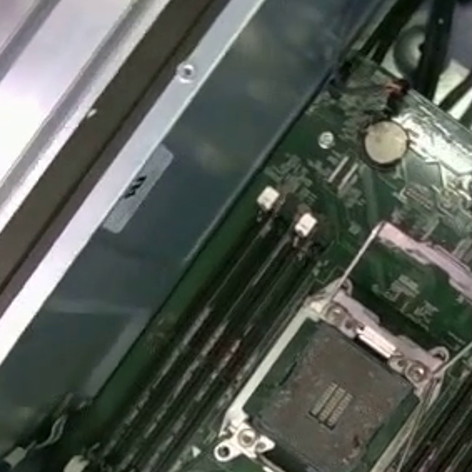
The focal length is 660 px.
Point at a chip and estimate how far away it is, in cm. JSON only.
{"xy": [337, 396], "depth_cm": 30.8}
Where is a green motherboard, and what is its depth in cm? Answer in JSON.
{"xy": [389, 322], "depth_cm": 31.1}
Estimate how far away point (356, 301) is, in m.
0.312
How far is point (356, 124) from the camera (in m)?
0.313
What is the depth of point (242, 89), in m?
0.221
